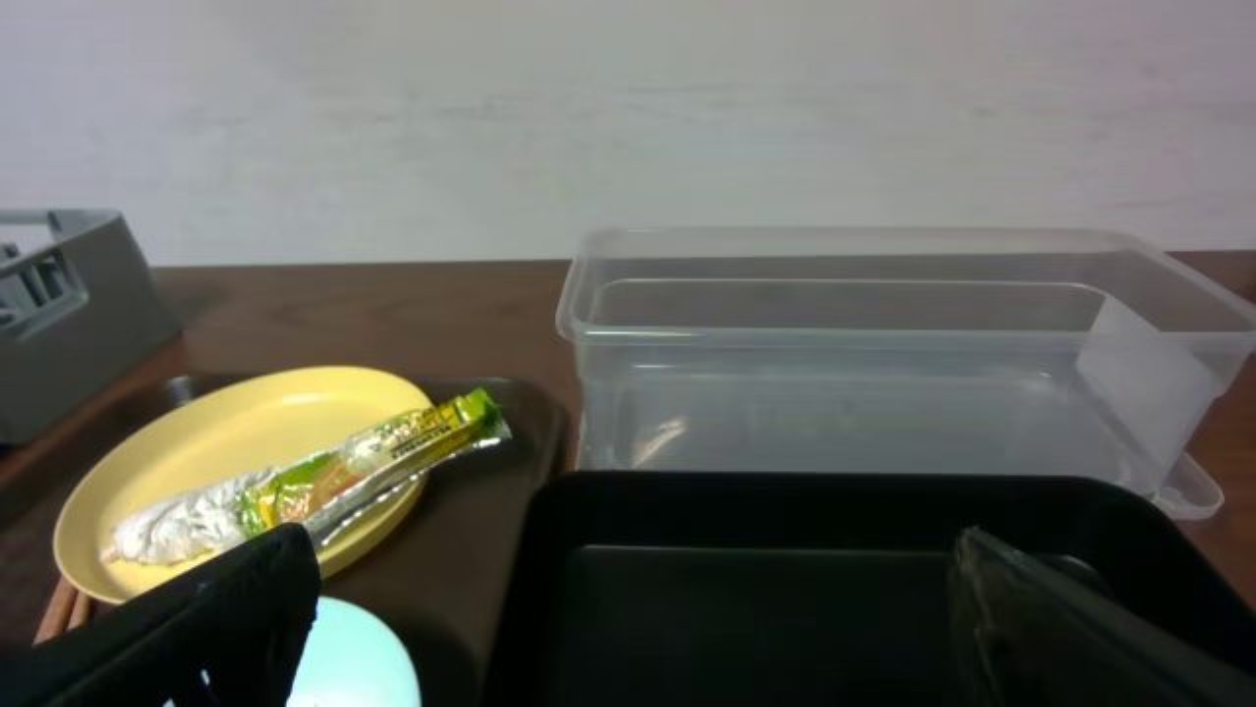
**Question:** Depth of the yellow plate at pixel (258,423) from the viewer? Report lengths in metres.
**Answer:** 0.398

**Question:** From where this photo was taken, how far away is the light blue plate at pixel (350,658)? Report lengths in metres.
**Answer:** 0.229

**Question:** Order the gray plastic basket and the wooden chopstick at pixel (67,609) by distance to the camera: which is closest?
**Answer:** wooden chopstick

